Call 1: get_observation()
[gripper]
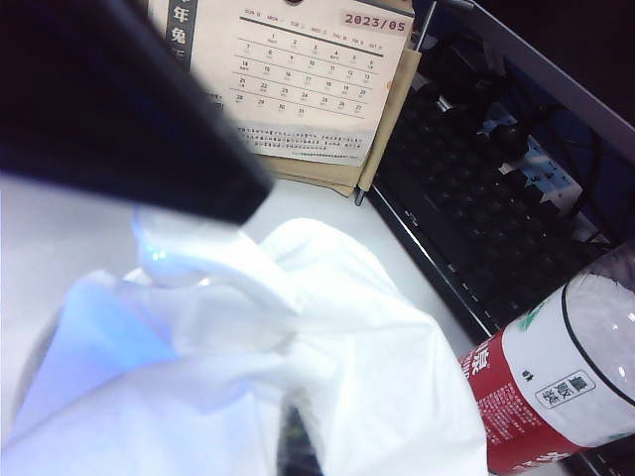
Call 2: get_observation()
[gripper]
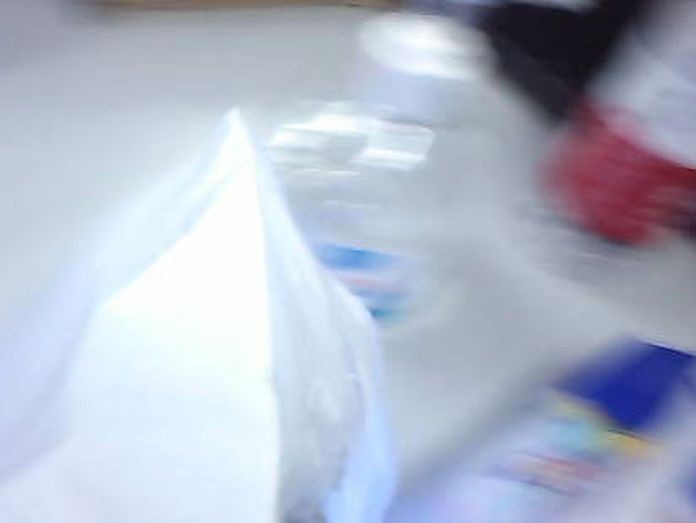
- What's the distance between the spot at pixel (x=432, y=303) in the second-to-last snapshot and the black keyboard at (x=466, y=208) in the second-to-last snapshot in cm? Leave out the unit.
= 8.0
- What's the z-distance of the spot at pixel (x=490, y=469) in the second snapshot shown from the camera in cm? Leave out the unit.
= 24.7
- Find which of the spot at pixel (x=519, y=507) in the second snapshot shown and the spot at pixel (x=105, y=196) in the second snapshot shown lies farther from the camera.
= spot at pixel (x=105, y=196) in the second snapshot shown
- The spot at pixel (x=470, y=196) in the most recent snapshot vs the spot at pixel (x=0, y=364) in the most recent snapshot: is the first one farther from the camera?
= Yes
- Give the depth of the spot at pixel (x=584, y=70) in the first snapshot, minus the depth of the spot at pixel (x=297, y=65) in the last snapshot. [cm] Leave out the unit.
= -13.7
